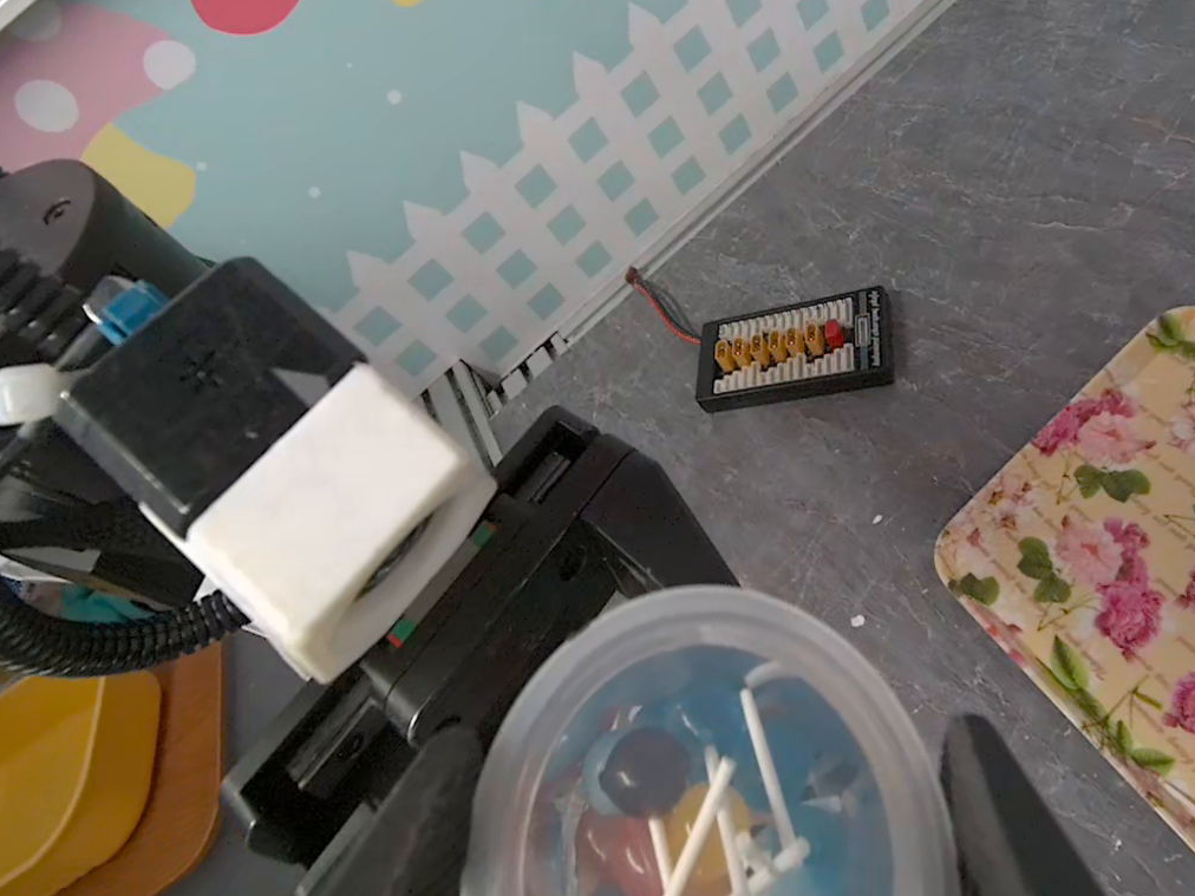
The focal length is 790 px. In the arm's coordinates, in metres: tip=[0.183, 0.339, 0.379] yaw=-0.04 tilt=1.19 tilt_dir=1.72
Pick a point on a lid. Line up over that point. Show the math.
Lid: pixel (707, 834)
Going straight down, the gripper lands at: (697, 795)
Offset right in the picture ≈ 0.003 m
Offset up in the picture ≈ -0.005 m
Picture right, in the arm's axes = (cos(yaw), sin(yaw)) = (cos(-0.04), sin(-0.04)) = (0.999, -0.040)
Picture up, in the arm's axes = (-sin(yaw), cos(yaw)) = (0.040, 0.999)
Move = offset right · picture right + offset up · picture up = 0.003 · (0.999, -0.040) + (-0.005) · (0.040, 0.999) = (0.003, -0.005) m
Target = tip + move = (0.183, 0.339) + (0.003, -0.005) = (0.186, 0.334) m
Length of the move = √(0.003² + (-0.005)²) = 0.006 m
Lined up to begin with (within 0.02 m)? 0.006 < 0.02, so yes
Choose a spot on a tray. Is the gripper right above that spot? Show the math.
Tray: pixel (1174, 491)
Going straight down, the gripper lands at: (697, 795)
Offset right in the picture ≈ 0.115 m
Offset up in the picture ≈ 0.194 m
Picture right, in the arm's axes = (cos(yaw), sin(yaw)) = (cos(-0.04), sin(-0.04)) = (0.999, -0.040)
Picture up, in the arm's axes = (-sin(yaw), cos(yaw)) = (0.040, 0.999)
Move = offset right · picture right + offset up · picture up = 0.115 · (0.999, -0.040) + 0.194 · (0.040, 0.999) = (0.123, 0.189) m
Target = tip + move = (0.183, 0.339) + (0.123, 0.189) = (0.306, 0.528) m
Length of the move = √(0.123² + 0.189²) = 0.225 m
Lined up (within 0.02 m)? 0.225 ≥ 0.02, so no
